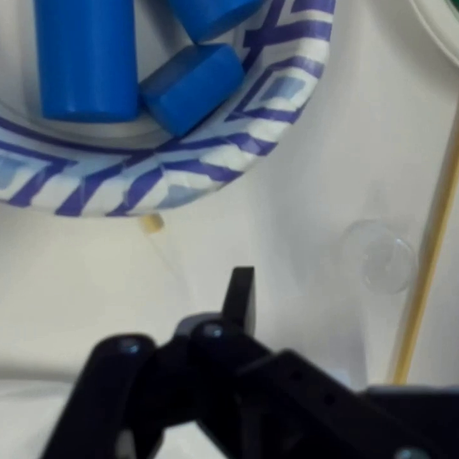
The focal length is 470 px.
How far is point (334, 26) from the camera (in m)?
0.189
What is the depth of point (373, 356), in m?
0.215
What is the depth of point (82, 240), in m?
0.195
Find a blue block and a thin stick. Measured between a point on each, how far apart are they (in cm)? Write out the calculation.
Blue block: pixel (188, 88), depth: about 15.0 cm
Thin stick: pixel (445, 193), depth: about 20.5 cm
Gap in the image plane: about 10.5 cm
Depth gap = 20.5 - 15.0 = 5.5 cm
Total distance = sqrt(gap in the image plane^2 + depth gap^2) = sqrt(10.5^2 + 5.5^2) = 11.9 cm
